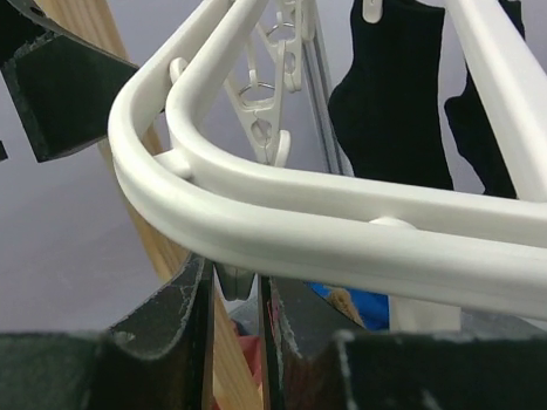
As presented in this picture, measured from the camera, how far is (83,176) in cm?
64.7

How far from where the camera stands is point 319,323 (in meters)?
0.082

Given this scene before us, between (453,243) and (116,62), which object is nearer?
(453,243)

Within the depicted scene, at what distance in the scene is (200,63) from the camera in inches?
4.93

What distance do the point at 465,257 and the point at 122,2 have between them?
24.82 inches

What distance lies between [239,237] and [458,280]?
0.042 m

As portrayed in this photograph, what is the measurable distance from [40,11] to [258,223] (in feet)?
0.573

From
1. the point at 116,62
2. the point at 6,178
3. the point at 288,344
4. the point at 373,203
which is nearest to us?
the point at 288,344

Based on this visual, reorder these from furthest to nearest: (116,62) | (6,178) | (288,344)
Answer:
(6,178)
(116,62)
(288,344)

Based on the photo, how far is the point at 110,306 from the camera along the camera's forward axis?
29.16 inches

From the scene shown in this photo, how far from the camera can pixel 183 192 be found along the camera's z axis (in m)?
0.087

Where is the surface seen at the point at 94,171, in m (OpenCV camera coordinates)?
(-0.262, -0.049, 0.653)

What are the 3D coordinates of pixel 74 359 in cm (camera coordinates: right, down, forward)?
(-1.4, 1.1, 3.3)

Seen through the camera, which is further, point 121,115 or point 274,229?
point 121,115

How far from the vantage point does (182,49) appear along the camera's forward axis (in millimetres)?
135

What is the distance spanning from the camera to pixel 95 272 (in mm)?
707

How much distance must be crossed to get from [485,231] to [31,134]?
18.6 cm

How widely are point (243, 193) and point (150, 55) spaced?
24.16 inches

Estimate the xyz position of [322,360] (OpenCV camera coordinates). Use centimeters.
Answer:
(0.4, 1.4, 4.2)

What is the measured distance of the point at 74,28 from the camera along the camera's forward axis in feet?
0.916

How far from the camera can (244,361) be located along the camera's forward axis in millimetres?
479

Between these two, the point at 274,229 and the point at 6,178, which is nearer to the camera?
the point at 274,229

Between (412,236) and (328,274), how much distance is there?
18 millimetres
